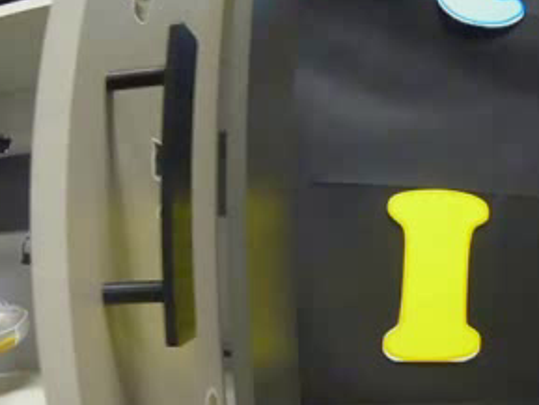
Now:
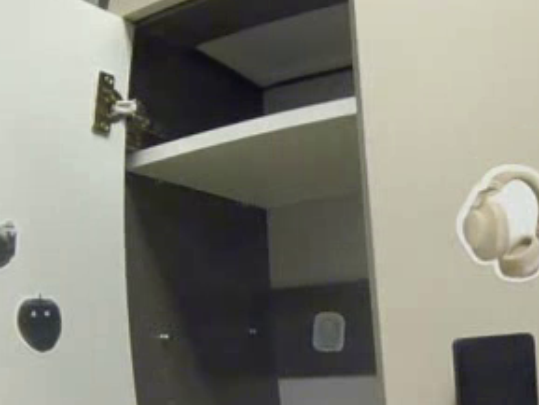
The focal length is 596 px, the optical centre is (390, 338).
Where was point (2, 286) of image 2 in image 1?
out of view
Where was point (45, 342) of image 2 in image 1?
out of view
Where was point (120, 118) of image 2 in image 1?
out of view
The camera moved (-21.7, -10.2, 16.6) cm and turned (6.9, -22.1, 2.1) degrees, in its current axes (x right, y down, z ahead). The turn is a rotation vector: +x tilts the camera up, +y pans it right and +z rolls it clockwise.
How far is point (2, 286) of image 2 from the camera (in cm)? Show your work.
In image 1: out of view, so can't triangulate
Estimated depth ≈ 31.6 cm
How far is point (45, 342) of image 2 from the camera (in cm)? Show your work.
In image 1: out of view, so can't triangulate
Estimated depth ≈ 35.0 cm
